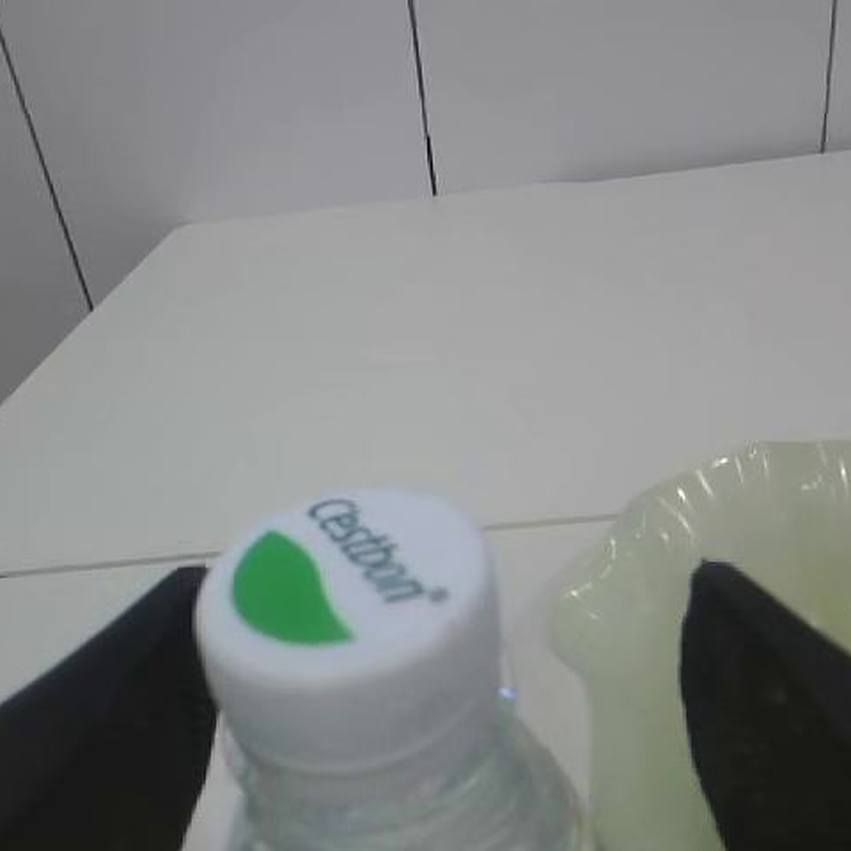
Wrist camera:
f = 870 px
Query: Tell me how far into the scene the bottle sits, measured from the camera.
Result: I'd estimate 84 mm.
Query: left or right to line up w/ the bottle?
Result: left
